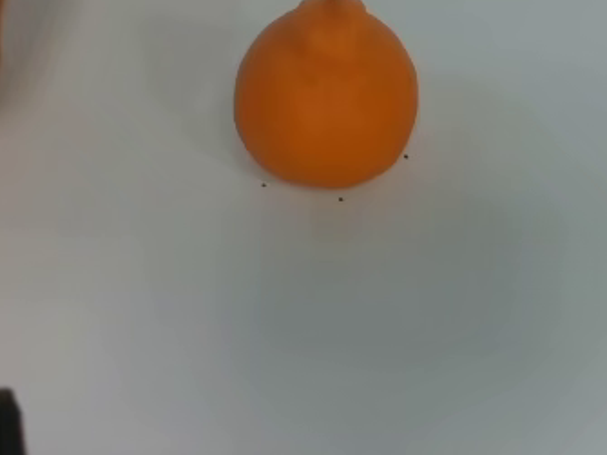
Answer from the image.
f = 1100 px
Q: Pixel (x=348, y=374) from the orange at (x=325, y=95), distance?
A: 114 mm
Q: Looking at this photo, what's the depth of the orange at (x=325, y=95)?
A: 455 mm
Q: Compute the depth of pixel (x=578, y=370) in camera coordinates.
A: 435 mm
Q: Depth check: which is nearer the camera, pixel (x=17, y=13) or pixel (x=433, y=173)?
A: pixel (x=433, y=173)
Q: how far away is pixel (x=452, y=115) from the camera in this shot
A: 526 mm
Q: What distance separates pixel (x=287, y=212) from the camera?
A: 494 mm
